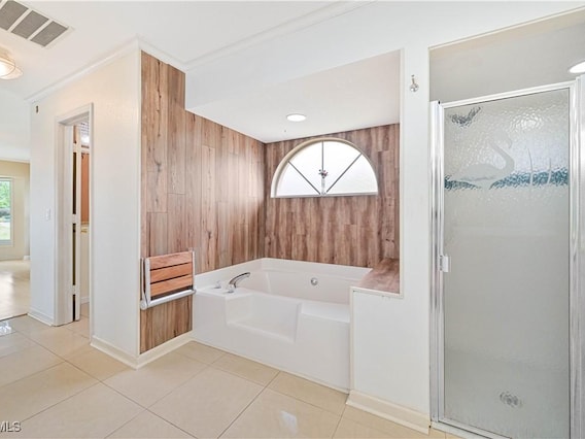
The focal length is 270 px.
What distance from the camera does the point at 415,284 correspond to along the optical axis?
1.53 meters

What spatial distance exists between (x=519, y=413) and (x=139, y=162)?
2797 millimetres

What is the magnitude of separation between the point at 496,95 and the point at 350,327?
4.94ft

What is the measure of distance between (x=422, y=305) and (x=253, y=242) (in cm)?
233

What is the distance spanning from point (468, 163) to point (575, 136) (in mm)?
417

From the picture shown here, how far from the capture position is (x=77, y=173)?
2867 millimetres

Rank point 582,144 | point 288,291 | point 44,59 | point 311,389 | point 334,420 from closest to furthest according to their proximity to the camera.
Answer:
point 582,144 < point 334,420 < point 311,389 < point 44,59 < point 288,291

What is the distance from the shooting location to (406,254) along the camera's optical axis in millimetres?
1556

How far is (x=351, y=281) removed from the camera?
2.91 metres

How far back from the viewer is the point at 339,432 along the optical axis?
146 cm

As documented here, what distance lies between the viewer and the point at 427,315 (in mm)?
1504

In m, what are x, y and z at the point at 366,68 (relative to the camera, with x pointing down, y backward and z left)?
(-0.97, -1.76, -0.47)

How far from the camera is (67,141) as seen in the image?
2.70 meters

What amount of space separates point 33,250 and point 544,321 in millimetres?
4444

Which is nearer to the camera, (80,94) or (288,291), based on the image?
(80,94)

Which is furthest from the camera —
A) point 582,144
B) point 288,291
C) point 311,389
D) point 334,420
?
point 288,291

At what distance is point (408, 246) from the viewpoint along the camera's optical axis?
155 cm

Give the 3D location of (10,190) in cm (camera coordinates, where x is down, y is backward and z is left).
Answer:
(-74, -646, 718)

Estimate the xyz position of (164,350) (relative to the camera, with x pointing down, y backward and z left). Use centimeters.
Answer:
(111, -221, 109)

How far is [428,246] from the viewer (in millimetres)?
1512

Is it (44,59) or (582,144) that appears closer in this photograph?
(582,144)

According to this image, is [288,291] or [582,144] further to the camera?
[288,291]

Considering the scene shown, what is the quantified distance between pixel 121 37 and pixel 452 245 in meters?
2.68
